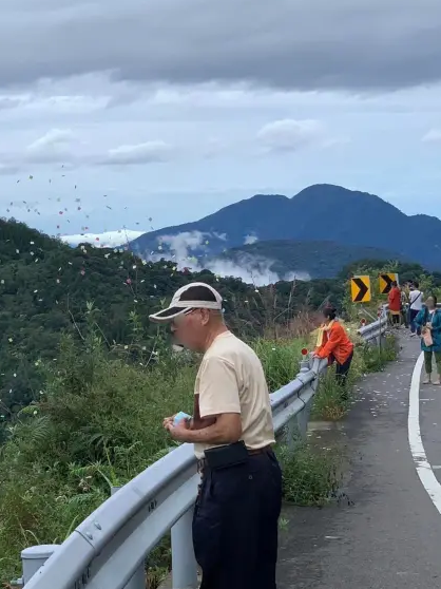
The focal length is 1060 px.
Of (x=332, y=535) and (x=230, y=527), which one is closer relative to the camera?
(x=230, y=527)

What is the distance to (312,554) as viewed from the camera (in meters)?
7.27

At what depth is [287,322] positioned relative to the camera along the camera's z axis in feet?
62.7

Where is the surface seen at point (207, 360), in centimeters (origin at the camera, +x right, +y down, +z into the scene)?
(-6, 29, 468)

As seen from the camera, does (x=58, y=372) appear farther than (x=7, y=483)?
Yes

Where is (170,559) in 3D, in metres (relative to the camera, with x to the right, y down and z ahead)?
(-0.33, 1.75, 7.00)

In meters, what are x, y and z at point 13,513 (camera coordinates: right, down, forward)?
(-1.43, 1.51, 7.30)

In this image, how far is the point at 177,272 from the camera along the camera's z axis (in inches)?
596

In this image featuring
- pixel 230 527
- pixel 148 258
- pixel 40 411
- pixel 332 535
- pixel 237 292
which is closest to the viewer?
pixel 230 527

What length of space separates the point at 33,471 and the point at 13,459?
411 millimetres

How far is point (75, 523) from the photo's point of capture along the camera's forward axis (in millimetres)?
6937

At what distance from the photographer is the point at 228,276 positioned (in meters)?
18.7

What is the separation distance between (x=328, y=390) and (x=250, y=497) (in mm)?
9947

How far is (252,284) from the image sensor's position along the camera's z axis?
1707cm

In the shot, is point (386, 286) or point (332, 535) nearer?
point (332, 535)

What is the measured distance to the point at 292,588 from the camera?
6.49 m

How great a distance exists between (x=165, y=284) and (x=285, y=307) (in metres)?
2.06

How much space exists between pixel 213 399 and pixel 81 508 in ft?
9.91

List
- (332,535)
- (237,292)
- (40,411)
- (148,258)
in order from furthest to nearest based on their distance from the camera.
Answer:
(237,292), (148,258), (40,411), (332,535)

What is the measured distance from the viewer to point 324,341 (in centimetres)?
1651

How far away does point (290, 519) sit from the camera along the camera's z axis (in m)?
8.29

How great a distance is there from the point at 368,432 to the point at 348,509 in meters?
4.62

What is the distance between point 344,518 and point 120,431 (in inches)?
82.5
